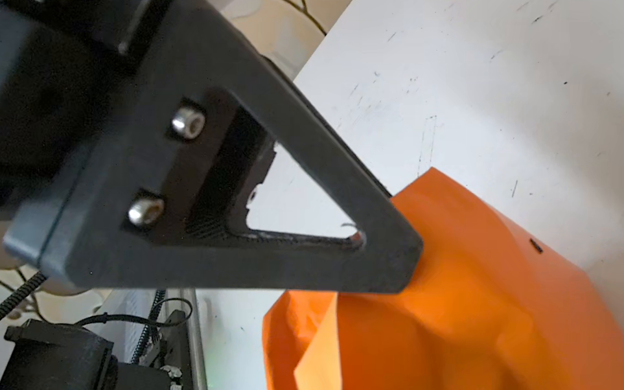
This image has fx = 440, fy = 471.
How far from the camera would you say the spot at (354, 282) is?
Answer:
Approximately 11.9 centimetres
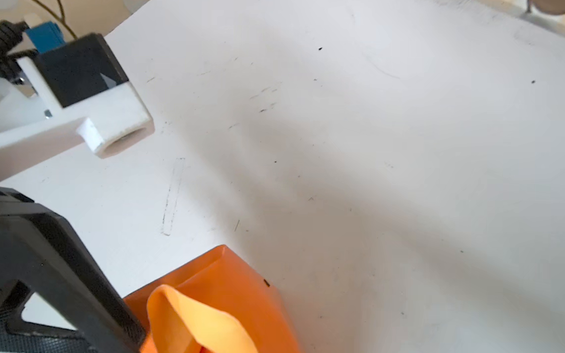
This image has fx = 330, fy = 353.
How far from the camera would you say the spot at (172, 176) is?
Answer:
Approximately 39.3 centimetres
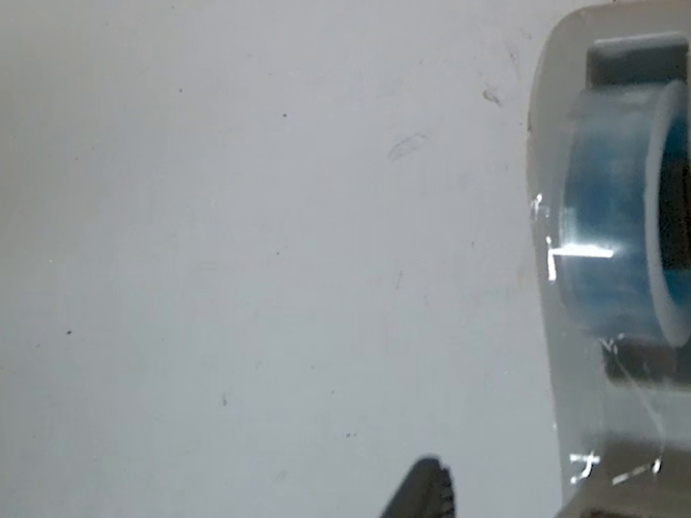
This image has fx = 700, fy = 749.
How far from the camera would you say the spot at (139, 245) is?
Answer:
Approximately 30.2 centimetres
